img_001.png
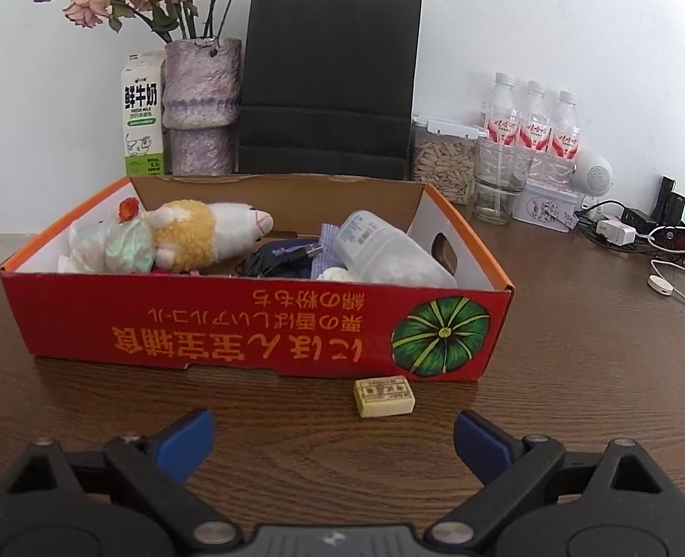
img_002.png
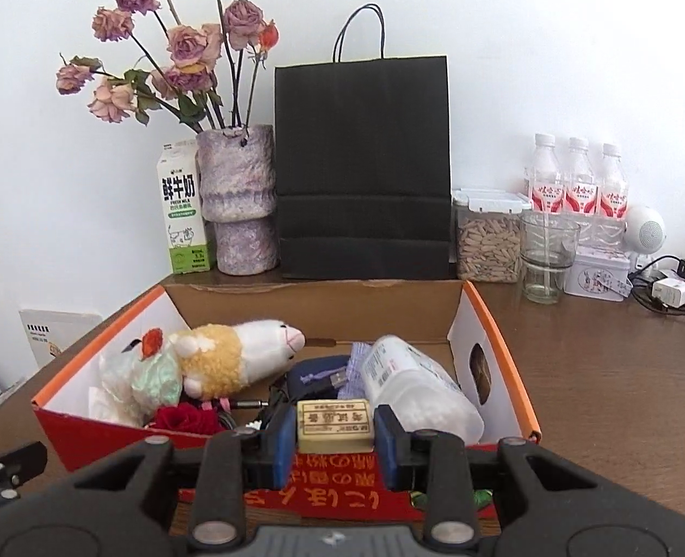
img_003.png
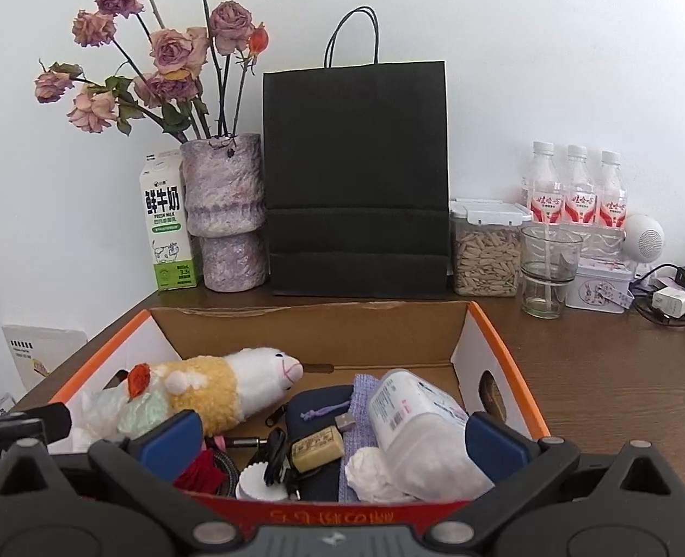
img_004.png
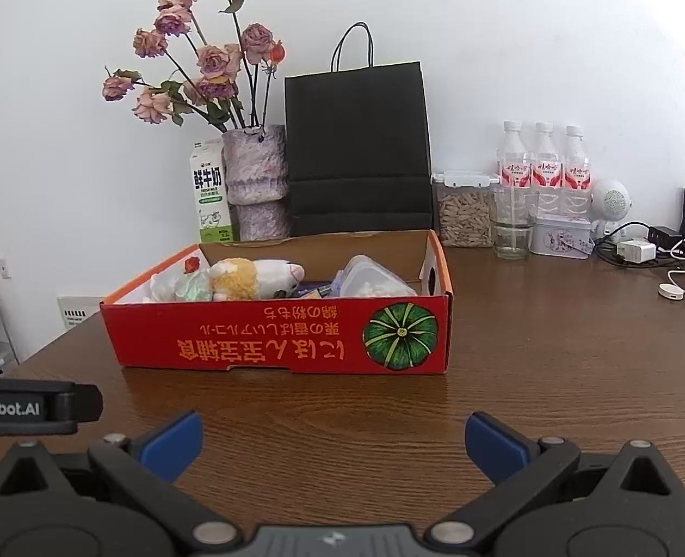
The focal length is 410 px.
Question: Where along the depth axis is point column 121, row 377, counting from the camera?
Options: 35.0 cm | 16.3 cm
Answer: 35.0 cm

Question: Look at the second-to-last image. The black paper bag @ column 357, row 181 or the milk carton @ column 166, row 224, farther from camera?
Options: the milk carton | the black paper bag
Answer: the milk carton

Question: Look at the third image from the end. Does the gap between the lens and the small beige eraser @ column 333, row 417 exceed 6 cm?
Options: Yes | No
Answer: Yes

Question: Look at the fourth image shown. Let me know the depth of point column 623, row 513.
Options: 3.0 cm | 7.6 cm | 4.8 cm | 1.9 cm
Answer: 4.8 cm

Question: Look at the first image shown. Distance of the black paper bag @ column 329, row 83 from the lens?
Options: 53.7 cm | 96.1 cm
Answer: 53.7 cm

